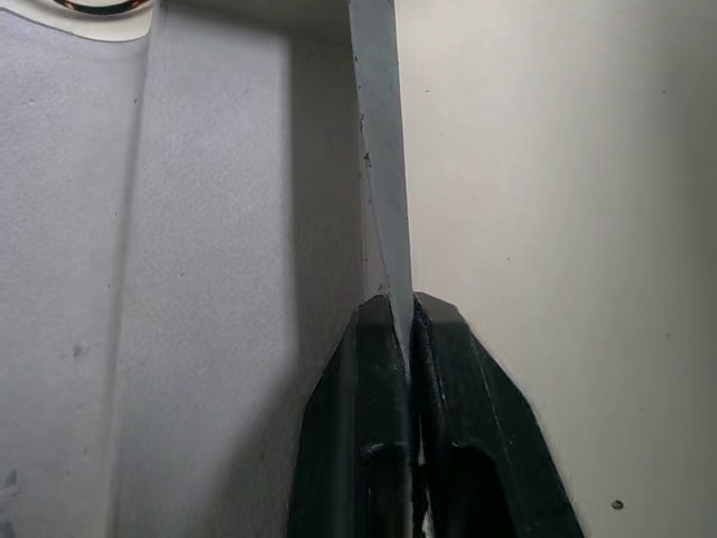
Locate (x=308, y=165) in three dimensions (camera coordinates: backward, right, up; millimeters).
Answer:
(-129, -14, 30)

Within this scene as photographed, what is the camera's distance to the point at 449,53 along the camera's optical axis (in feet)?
0.485

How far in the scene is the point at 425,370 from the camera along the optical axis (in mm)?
70

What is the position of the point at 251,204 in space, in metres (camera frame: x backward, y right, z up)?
(-0.124, -0.030, 0.018)

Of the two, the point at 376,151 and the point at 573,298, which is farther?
the point at 573,298

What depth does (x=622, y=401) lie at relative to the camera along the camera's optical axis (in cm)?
11.8

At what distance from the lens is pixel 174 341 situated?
10.7 centimetres

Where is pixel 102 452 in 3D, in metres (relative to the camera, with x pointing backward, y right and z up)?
(-0.098, -0.057, -0.041)

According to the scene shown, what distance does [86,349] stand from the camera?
10.8 centimetres

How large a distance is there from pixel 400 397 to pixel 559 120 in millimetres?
119

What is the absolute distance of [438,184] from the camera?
133 millimetres

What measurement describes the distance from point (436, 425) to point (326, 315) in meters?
0.055

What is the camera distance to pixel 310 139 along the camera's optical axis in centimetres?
13.2

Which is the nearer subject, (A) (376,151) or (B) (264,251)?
(A) (376,151)

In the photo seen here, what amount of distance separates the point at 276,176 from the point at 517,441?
9.5 centimetres

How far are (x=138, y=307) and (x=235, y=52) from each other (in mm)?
84

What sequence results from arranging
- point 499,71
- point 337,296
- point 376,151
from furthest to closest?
point 499,71 → point 337,296 → point 376,151

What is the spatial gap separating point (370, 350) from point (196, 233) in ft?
0.226

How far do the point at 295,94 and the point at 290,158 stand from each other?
2.2cm

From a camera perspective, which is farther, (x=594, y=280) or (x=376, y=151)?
(x=594, y=280)

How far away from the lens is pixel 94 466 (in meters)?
0.098

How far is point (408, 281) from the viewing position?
0.083m

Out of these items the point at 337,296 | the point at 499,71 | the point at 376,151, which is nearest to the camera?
the point at 376,151
